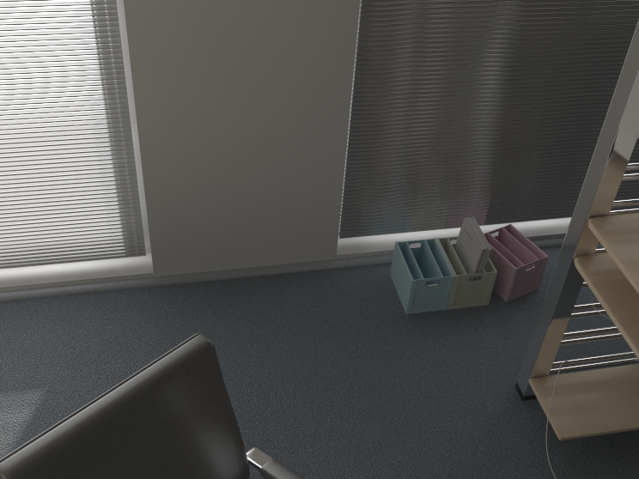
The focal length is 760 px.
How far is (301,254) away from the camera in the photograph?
3346 mm

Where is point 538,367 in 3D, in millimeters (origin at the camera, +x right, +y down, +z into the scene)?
(794, 465, 2773)

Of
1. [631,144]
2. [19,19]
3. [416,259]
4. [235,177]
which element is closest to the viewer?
[631,144]

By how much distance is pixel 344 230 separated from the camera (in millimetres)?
3398

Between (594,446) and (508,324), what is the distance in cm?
62

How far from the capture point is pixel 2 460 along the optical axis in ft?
4.59

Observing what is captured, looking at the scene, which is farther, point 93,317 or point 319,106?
point 93,317

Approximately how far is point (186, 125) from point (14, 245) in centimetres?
92

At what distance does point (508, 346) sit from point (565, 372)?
0.24m

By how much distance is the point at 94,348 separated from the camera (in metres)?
2.97

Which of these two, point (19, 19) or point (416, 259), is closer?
point (19, 19)

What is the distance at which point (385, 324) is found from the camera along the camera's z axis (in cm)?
316

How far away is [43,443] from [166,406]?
0.85ft

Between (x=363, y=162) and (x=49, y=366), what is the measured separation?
1.48 metres

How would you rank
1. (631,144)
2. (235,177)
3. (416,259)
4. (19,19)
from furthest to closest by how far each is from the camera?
(416,259) > (235,177) > (19,19) > (631,144)

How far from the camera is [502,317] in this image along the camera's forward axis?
3225mm

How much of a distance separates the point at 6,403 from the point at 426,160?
6.23 ft

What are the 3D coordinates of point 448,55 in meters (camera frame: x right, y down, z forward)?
(0.50, -0.71, 2.93)

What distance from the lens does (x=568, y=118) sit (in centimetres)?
325

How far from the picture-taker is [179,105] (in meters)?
2.75

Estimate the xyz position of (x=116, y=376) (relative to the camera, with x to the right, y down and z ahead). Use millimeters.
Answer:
(-765, 515, 2872)

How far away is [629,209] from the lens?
7.83 feet

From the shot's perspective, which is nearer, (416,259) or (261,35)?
(261,35)
